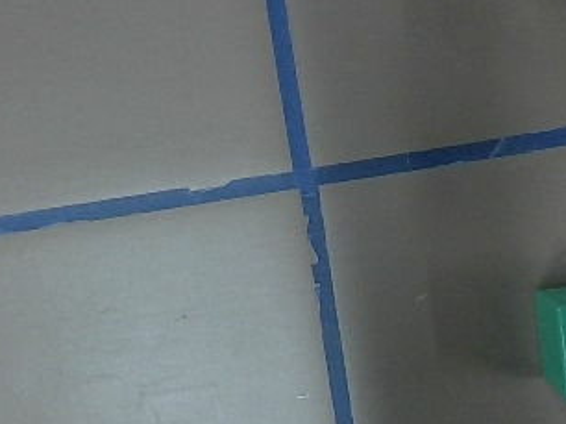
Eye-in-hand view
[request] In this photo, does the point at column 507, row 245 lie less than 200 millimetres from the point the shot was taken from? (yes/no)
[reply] No
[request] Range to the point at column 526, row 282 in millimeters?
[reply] ~458 millimetres
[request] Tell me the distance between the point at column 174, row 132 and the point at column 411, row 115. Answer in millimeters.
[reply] ~126 millimetres
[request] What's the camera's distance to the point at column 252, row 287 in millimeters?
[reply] ~465 millimetres
